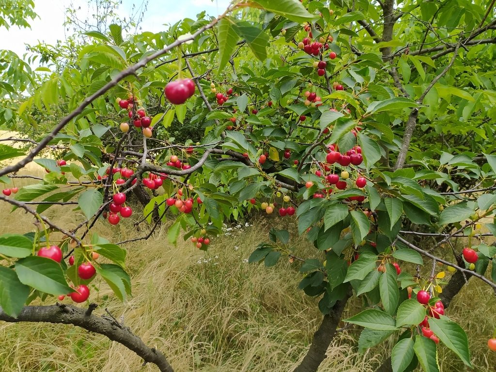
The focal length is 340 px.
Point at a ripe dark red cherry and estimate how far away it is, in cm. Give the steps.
Pixel: (179, 90)
Edges: (165, 96), (194, 85)
Span in pixels = sqrt((194 - 165)^2 + (96 - 85)^2) = 31 px
Physical span: about 2.3 cm
Depth = focal length * physical span / span in pixels = 340 * 2.3 / 31 = 25.2 cm
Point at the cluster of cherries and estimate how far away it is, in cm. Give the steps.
Pixel: (81, 271)
Edges: (50, 245), (89, 295)
Span in pixels = sqrt((89 - 50)^2 + (295 - 245)^2) = 63 px
Physical span: about 6.1 cm
Depth = focal length * physical span / span in pixels = 340 * 6.1 / 63 = 32.9 cm
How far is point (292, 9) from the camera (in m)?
0.269
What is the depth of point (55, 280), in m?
0.267
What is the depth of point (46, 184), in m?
0.406
